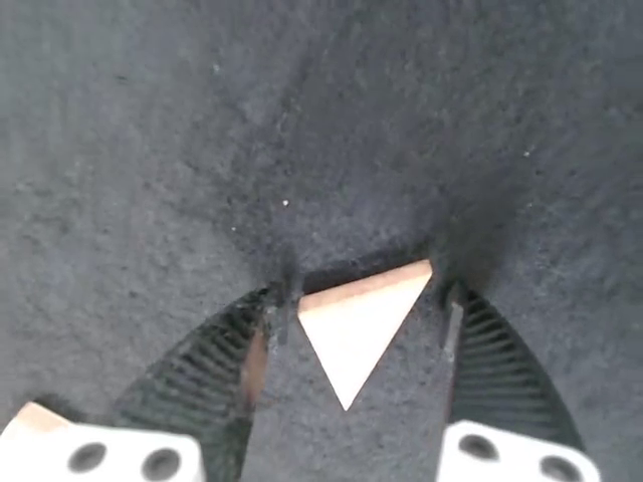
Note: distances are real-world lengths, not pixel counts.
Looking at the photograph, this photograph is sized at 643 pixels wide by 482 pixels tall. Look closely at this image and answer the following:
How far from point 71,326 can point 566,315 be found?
0.445 feet

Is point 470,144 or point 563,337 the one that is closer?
point 470,144

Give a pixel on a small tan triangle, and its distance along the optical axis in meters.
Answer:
(357, 325), 0.112 meters

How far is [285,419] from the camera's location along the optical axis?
0.142 m

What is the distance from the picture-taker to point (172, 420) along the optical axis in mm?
81

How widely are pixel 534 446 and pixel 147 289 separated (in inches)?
3.85

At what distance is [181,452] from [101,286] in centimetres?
6.8

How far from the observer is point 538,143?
3.85 inches

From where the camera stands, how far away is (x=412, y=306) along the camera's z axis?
118 mm

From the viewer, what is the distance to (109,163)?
0.109 meters

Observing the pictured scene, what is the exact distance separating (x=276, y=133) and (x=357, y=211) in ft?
0.086

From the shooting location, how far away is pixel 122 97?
0.334ft

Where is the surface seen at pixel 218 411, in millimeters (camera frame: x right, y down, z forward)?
(-18, 32, 84)

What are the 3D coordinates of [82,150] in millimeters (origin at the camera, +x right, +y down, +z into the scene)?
(-55, -20, 108)

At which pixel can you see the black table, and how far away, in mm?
(152, 121), 104 mm

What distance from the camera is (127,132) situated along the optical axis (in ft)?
0.345

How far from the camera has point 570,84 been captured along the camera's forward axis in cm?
9.2

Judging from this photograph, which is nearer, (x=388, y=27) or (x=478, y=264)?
(x=388, y=27)
